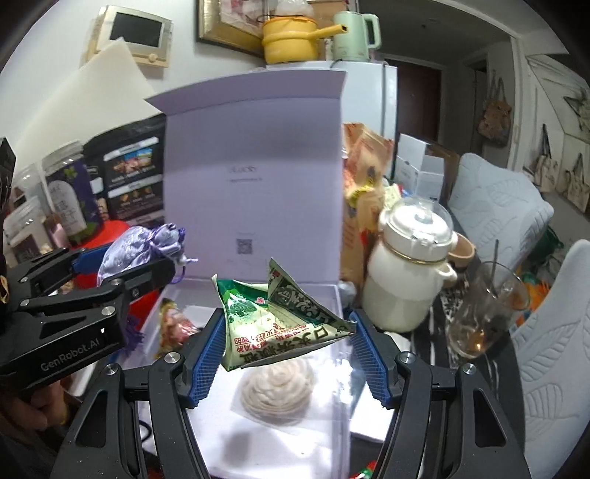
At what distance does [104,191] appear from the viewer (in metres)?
0.23

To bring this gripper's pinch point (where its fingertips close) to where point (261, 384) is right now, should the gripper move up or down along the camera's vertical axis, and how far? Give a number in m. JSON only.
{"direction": "down", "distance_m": 0.096}

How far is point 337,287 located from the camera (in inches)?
10.41

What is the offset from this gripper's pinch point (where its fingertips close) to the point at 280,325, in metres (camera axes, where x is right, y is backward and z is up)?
(-0.006, 0.025, 0.001)

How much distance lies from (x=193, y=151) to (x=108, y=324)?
0.769 feet

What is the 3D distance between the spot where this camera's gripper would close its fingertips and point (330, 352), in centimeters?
15.5

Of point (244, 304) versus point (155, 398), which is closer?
point (155, 398)

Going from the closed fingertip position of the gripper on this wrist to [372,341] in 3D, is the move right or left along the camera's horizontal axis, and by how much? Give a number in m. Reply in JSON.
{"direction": "right", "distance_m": 0.034}

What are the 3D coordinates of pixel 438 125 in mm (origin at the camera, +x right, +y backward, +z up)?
(2306, -2577, 1954)

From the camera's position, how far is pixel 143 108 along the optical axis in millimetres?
344

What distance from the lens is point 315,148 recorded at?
232mm

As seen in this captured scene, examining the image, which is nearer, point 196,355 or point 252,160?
point 196,355

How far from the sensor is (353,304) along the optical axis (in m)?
0.30

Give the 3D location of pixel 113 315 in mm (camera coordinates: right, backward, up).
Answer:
(-75, -72, -27)

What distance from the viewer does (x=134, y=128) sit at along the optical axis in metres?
0.22

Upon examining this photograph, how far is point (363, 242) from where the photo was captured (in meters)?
0.25

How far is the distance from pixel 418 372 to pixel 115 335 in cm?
12.3

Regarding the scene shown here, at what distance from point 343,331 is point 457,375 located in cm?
5.9

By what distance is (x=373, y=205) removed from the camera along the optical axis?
236 millimetres

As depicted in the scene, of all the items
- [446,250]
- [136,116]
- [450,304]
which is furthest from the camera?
[136,116]

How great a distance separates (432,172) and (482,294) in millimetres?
487

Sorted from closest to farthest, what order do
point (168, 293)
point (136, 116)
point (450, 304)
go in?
point (168, 293), point (450, 304), point (136, 116)

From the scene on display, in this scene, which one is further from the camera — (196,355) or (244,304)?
(244,304)

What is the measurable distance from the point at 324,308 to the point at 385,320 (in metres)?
0.18

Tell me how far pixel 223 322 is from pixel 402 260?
181 mm

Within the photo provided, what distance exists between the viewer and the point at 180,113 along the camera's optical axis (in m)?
0.23

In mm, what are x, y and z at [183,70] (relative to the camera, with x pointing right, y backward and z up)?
(-299, -432, 505)
